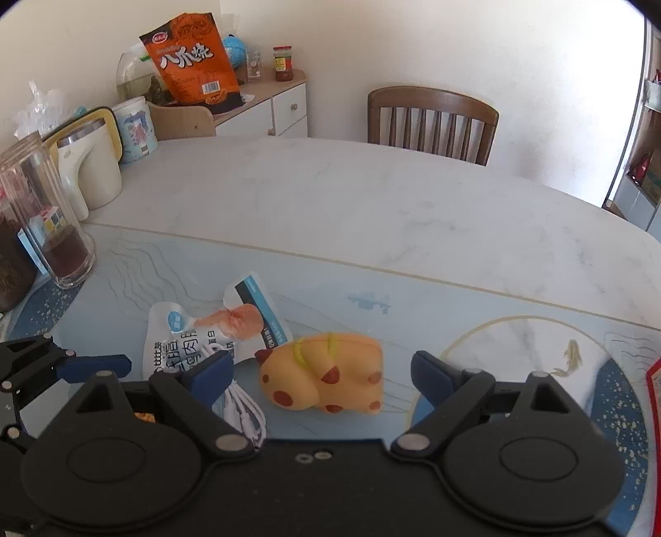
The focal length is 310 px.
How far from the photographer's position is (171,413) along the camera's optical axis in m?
0.068

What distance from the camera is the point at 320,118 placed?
104.8 centimetres

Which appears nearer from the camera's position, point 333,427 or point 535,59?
point 333,427

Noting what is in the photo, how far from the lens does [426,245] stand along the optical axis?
11.75 inches

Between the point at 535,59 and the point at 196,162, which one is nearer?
the point at 196,162

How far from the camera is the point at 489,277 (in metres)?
0.266

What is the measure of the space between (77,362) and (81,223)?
332mm

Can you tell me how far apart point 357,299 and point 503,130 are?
1.030m

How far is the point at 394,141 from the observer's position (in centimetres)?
95.8

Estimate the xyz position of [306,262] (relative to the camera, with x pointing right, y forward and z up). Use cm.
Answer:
(-1.5, 28.4, 2.0)

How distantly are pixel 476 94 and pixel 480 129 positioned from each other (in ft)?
0.432

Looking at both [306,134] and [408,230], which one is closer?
[408,230]

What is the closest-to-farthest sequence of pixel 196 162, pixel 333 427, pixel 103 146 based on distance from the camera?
pixel 333 427 < pixel 103 146 < pixel 196 162

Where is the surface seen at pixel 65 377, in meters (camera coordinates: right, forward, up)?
(-0.169, 0.143, -0.061)

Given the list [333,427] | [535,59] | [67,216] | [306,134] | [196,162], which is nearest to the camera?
[333,427]

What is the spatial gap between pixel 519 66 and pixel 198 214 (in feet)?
3.539

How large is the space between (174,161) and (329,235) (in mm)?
368

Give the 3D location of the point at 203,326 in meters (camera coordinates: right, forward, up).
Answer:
(-0.089, 0.215, -0.032)

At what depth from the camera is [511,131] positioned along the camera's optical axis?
0.853m

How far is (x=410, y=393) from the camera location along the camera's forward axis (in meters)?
0.193

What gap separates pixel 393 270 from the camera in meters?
0.275

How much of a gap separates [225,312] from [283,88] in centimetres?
83.6

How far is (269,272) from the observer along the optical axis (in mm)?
275
